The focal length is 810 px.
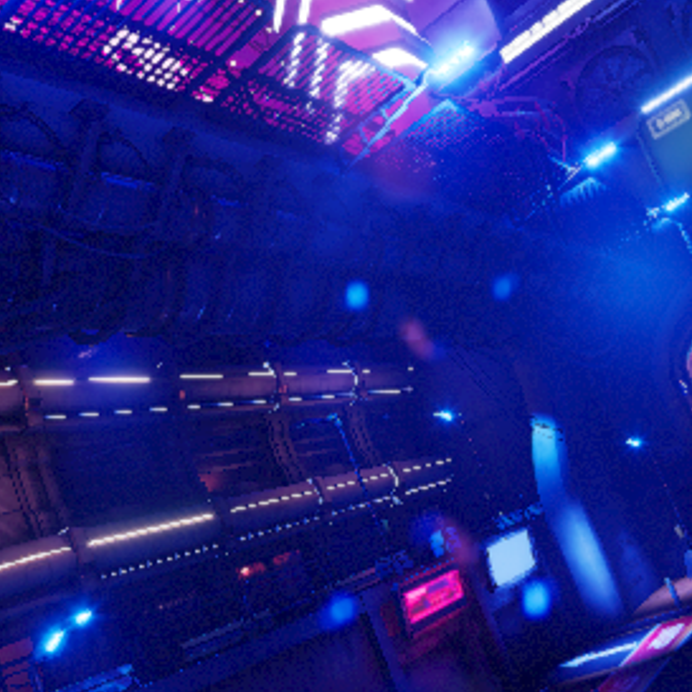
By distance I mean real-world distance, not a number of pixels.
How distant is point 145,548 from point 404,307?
403 inches

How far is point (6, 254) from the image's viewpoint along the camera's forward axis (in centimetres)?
1177

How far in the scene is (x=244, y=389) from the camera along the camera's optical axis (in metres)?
29.4

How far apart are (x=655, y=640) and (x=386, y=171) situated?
55.3 feet

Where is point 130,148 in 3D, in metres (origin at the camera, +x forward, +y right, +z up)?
(12.88, -3.12, 2.87)

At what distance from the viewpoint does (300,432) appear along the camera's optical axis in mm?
32479

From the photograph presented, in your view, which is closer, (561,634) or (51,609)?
(51,609)

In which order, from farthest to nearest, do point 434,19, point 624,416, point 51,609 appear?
point 434,19 > point 624,416 > point 51,609

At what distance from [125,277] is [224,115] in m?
2.99

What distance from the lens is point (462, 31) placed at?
136ft

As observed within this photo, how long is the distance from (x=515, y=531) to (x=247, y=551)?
30.4 ft

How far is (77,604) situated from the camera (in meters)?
21.7

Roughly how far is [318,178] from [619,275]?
19.5 m

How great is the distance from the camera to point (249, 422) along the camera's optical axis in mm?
30209

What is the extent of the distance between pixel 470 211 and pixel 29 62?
37.4 feet

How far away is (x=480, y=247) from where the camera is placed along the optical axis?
2079cm

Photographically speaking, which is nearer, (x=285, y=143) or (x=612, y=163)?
(x=285, y=143)

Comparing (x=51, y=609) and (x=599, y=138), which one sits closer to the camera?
(x=51, y=609)

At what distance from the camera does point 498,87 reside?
1538 inches

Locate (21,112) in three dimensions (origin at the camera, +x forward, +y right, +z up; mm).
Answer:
(11249, -4056, 2905)

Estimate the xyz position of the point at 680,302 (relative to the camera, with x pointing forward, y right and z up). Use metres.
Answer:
(34.16, 14.62, 1.81)

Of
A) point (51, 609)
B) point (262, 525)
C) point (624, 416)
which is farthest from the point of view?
point (624, 416)

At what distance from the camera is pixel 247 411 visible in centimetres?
2965
